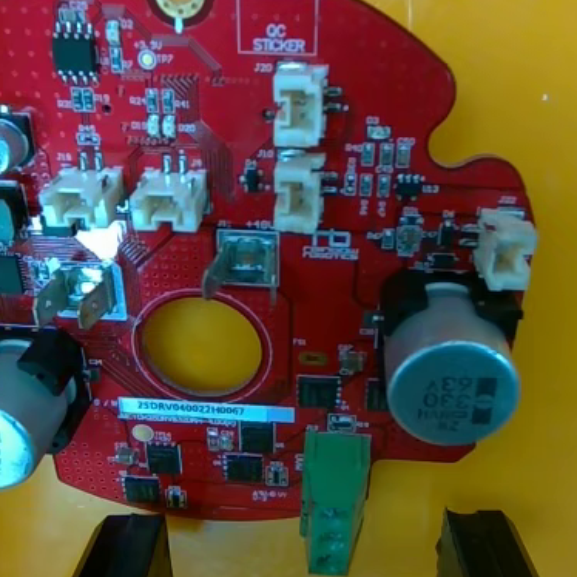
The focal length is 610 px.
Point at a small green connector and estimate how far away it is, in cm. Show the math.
Position in the image: (335, 479)
Edge pixels: (329, 575), (338, 434)
Span in pixels = √((338 − 329)² + (575 − 434)²) = 141 px
True span ≈ 2.1 cm
Depth = focal length × true span ÷ span in pixels = 610 × 2.1 ÷ 141 = 9.1 cm
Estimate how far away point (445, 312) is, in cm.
7.5
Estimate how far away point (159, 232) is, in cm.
8.3
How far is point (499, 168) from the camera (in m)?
0.076
